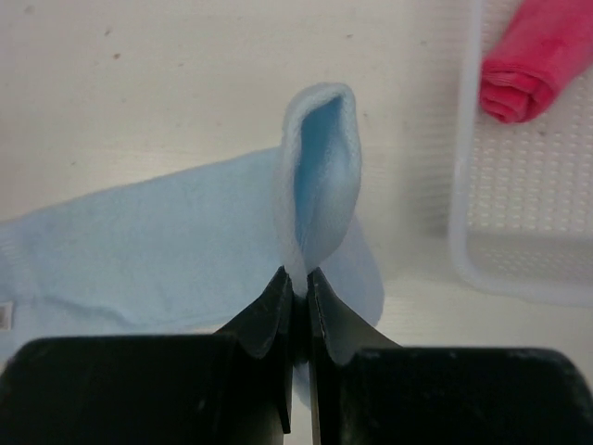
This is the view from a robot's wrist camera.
Input: I'd like to know which is nearer the camera: point <479, 292> or the red-pink towel seen at <523, 63>.
Output: the red-pink towel seen at <523, 63>
Input: Can you tell how far point <403, 201> is from the camera (centimetres)?
Output: 38.2 centimeters
Input: what depth is point <156, 273> at
[centimetres]
Output: 40.2 centimeters
Input: Does point <218, 55> appear closer to the camera than point <450, 217> in this picture?
Output: nope
Input: Length of the straight line joining point <163, 325> and the red-pink towel seen at <523, 63> (centimetres)?
Output: 42.7 centimeters
Input: How far back from the lens is point <53, 128> (centimetres)?
Output: 39.8 centimeters
